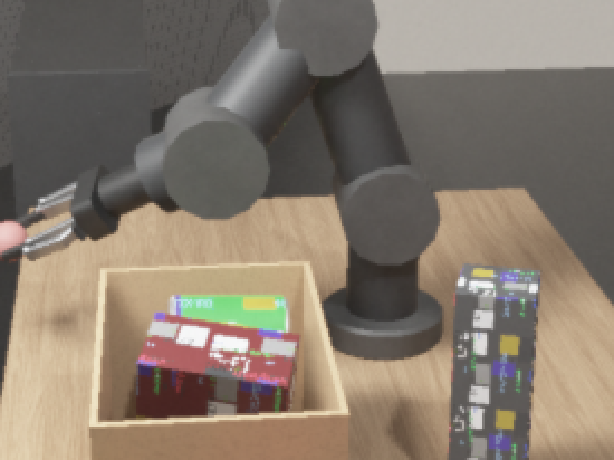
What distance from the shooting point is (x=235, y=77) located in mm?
1470

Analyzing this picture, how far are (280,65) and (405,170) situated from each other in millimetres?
183

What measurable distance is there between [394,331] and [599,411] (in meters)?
0.237

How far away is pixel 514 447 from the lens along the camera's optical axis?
4.293ft

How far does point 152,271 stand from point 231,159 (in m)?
0.135

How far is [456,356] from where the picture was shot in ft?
4.225

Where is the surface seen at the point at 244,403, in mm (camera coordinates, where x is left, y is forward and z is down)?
(53, 1245, 146)

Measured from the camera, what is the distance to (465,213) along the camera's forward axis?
2009mm

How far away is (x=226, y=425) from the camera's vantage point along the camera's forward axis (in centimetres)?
113.7

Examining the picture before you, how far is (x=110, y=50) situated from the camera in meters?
2.833

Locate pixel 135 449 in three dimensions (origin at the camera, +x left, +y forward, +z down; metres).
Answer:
(0.132, 1.137, 0.169)

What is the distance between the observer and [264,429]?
1.142m

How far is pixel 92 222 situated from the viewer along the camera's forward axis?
4.952ft

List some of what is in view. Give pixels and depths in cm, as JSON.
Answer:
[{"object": "box", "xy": [213, 369], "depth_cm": 123.6}]

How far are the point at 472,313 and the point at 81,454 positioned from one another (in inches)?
16.30
